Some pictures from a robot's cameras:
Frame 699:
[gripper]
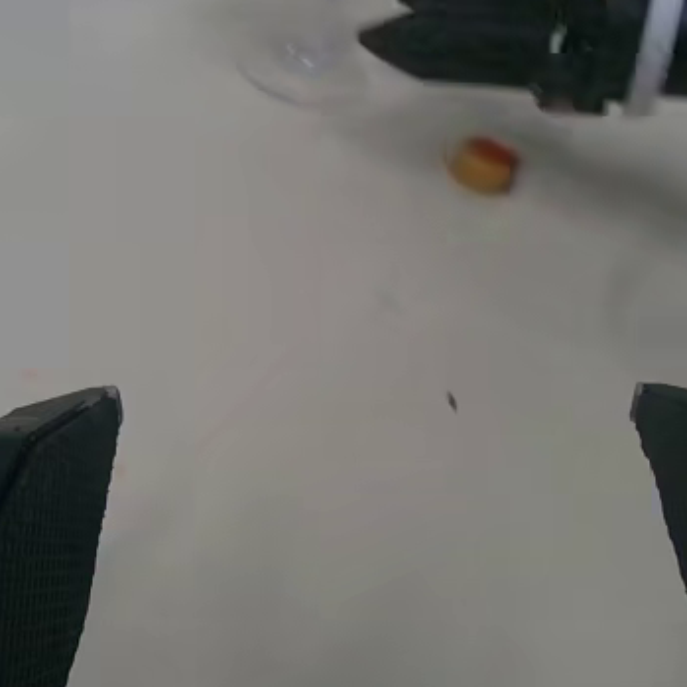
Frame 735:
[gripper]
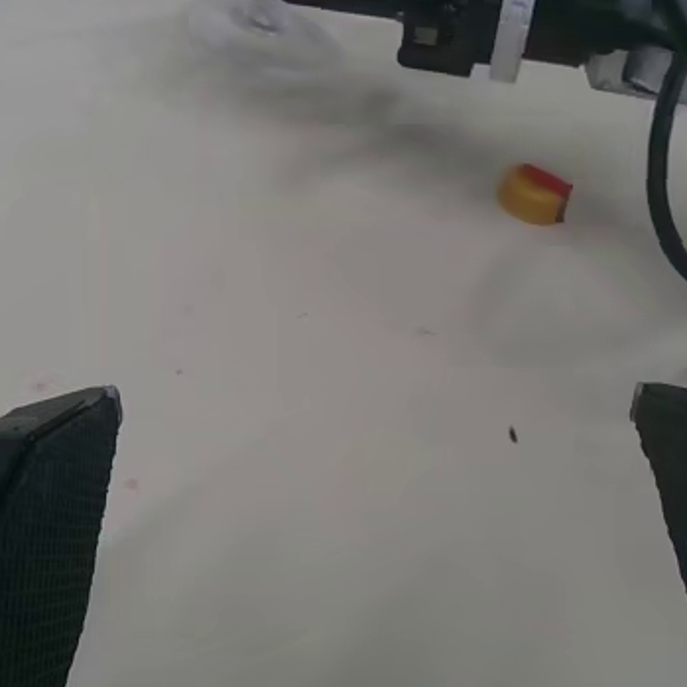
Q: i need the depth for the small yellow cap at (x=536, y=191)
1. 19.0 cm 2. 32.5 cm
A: 2
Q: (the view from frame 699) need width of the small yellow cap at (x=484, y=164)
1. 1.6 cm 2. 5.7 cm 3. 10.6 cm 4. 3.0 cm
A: 4
